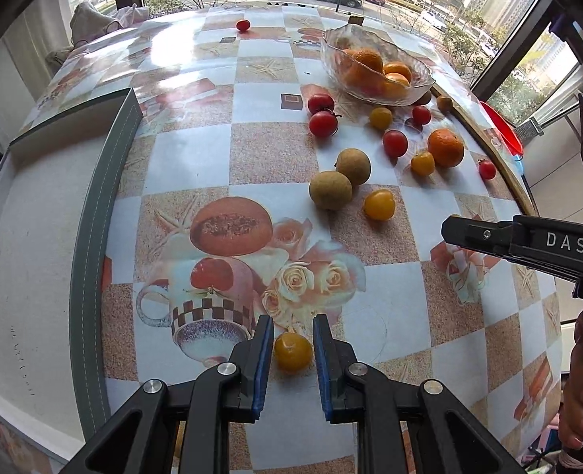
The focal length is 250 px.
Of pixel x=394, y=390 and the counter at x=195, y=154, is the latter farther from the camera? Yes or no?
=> Yes
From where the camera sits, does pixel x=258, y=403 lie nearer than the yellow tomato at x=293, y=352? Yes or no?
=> Yes
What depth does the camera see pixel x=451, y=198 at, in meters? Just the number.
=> 0.192
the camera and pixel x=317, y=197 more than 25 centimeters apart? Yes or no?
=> No
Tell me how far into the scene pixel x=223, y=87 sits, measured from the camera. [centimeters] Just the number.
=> 20.6
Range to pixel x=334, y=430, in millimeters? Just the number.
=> 115
